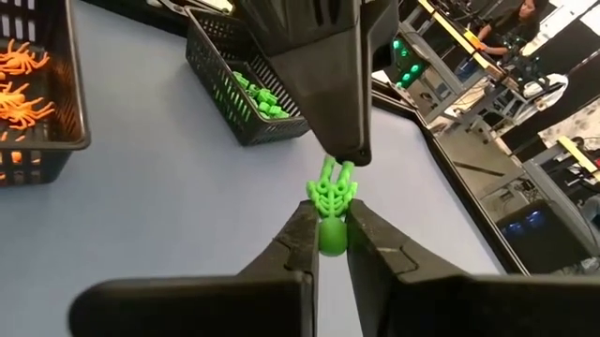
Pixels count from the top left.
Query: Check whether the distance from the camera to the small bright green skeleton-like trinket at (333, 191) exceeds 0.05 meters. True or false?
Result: true
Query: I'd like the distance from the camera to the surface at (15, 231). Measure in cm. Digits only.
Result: 16.2
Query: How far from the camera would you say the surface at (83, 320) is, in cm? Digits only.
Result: 3.6
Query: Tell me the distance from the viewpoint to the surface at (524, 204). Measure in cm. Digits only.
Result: 279.8
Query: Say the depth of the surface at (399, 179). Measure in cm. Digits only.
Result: 43.4
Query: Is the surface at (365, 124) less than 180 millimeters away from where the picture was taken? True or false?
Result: true
